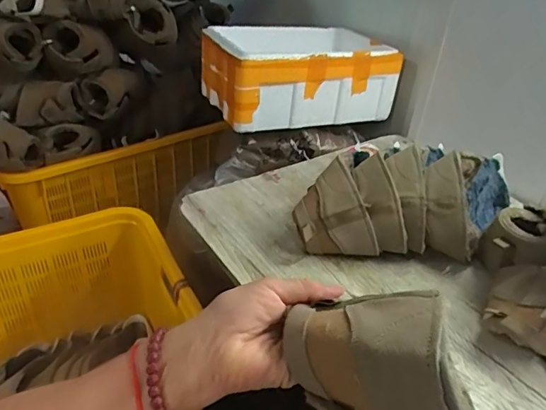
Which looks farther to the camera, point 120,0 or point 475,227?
point 120,0

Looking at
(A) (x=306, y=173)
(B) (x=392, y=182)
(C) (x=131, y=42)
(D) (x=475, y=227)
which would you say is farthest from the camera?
(C) (x=131, y=42)

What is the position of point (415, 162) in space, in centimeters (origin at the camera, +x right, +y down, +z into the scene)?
(22.4, -6.7, 72.9)

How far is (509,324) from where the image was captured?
0.589 meters

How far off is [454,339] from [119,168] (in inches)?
41.68

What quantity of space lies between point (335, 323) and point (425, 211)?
46.3 centimetres

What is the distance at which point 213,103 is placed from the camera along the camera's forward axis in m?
1.117

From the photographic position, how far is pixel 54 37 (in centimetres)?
111.8

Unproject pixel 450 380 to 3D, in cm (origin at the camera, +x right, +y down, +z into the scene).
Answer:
(9.3, 9.2, 24.4)

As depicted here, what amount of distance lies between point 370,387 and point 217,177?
0.818 metres

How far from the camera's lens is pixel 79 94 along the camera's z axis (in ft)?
3.991

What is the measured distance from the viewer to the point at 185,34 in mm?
1325

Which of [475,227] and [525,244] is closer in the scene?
[525,244]

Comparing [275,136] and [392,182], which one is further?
[275,136]

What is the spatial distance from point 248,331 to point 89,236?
82.5 cm

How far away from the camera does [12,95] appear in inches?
46.20

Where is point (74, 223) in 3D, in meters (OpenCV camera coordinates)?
(-0.436, 0.041, 1.020)

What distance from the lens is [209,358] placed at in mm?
307

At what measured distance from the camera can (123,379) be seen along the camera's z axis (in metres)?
0.305

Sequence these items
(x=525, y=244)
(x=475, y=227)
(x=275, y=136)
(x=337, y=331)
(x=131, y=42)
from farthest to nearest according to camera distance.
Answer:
(x=131, y=42), (x=275, y=136), (x=475, y=227), (x=525, y=244), (x=337, y=331)

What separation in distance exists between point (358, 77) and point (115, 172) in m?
0.756

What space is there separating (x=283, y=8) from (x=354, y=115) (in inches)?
25.07

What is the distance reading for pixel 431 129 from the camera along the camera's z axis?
1153mm
